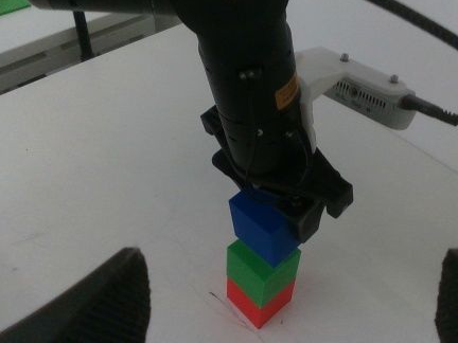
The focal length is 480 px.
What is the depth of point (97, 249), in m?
0.54
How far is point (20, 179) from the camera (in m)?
0.60
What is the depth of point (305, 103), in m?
0.28
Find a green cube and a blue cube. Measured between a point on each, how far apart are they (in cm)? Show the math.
Green cube: pixel (261, 280), depth ~ 41.2 cm
Blue cube: pixel (263, 231), depth ~ 36.1 cm
Gap in the image plane ~ 5.0 cm
Depth gap = 41.2 - 36.1 = 5.1 cm
Straight-line distance = sqrt(gap in the image plane**2 + depth gap**2) = sqrt(5.0**2 + 5.1**2) = 7.1 cm
